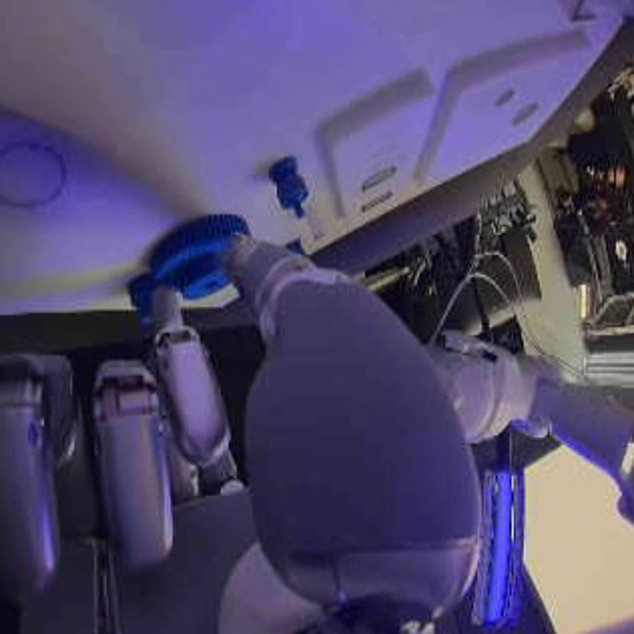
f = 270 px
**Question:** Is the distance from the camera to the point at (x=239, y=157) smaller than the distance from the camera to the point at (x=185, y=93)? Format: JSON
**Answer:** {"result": false}

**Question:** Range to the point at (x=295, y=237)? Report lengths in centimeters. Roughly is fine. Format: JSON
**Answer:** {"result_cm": 22}

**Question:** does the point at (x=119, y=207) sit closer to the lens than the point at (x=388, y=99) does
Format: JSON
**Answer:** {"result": true}

